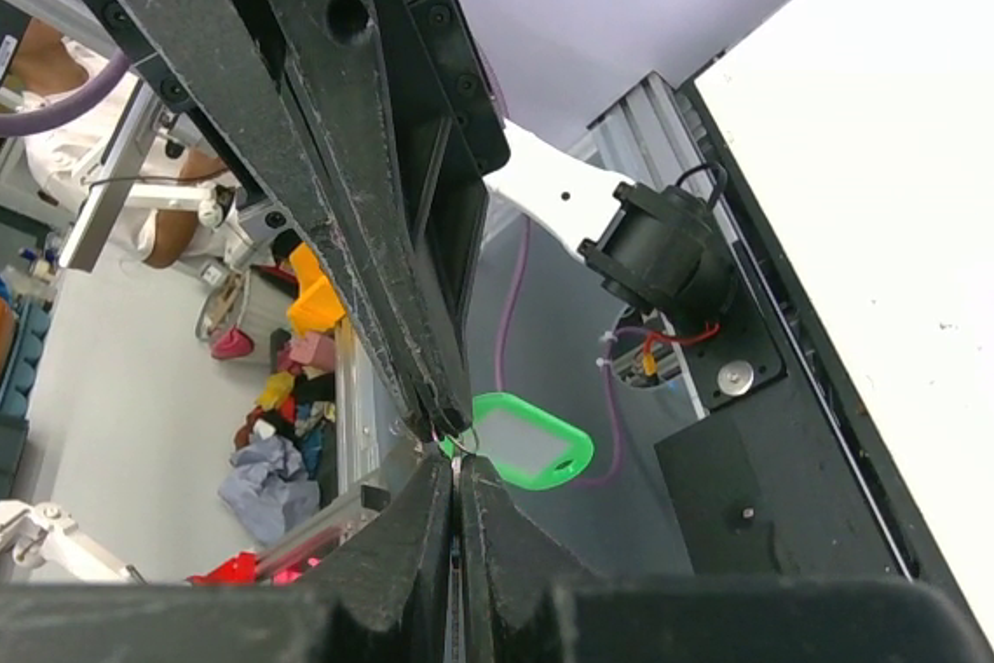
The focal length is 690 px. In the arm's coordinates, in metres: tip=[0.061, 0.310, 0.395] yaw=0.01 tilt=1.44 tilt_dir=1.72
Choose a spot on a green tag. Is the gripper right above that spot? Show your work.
Green tag: at (536, 451)
Going straight down, the gripper lands at: (963, 649)
Error right in the image ≈ 0.008 m (measured parallel to the ground, though from here the point appears left of the landing spot)
Error up in the image ≈ 0.007 m
Image right, in the arm's axes = (cos(yaw), sin(yaw)) = (cos(0.01), sin(0.01)) = (1.000, 0.010)
Image up, in the arm's axes = (-sin(yaw), cos(yaw)) = (-0.010, 1.000)
Move = error right * image right + error up * image up = 0.008 * (1.000, 0.010) + 0.007 * (-0.010, 1.000) = (0.008, 0.007) m
Target = tip + move = (0.061, 0.310) + (0.008, 0.007) = (0.069, 0.317) m
Length of the move = sqrt(0.008^2 + 0.007^2) = 0.011 m
Lined up (within 0.02 m)? 0.011 < 0.02, so yes
